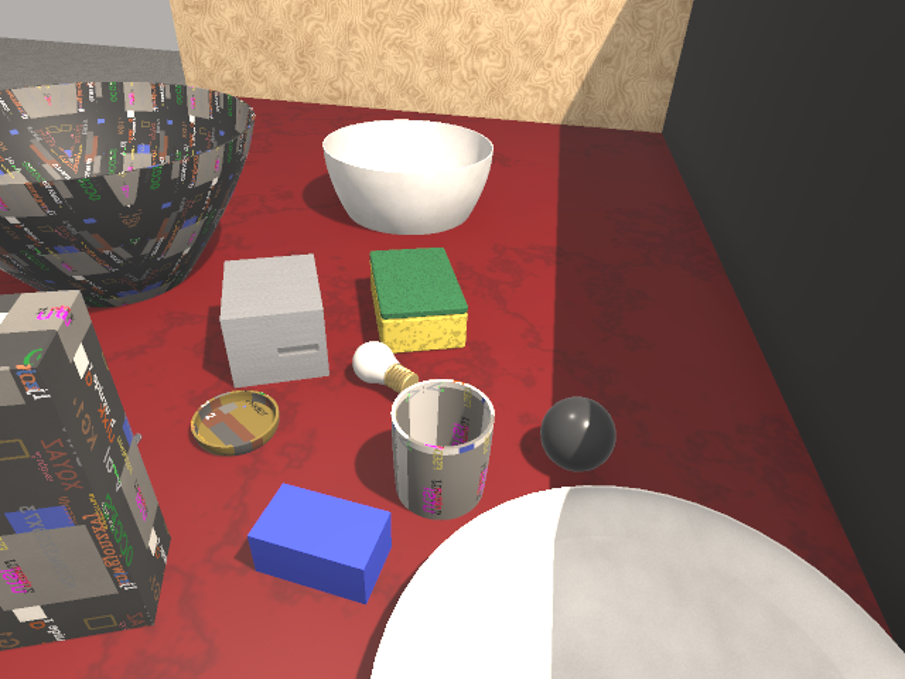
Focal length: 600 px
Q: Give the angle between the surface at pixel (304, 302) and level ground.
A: Roughly 0 deg
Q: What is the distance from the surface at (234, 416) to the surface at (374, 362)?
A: Roughly 3.7 inches
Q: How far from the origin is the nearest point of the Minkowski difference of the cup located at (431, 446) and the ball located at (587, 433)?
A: Roughly 1.4 inches
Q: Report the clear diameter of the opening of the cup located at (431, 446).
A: Roughly 1.9 inches
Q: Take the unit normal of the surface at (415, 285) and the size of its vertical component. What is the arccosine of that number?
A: Roughly 0 deg
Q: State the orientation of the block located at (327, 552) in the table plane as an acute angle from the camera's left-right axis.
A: Roughly 16 deg
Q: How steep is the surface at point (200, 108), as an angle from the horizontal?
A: Roughly 71 deg
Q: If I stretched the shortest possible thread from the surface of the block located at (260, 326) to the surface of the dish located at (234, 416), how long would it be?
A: Roughly 0.6 inches
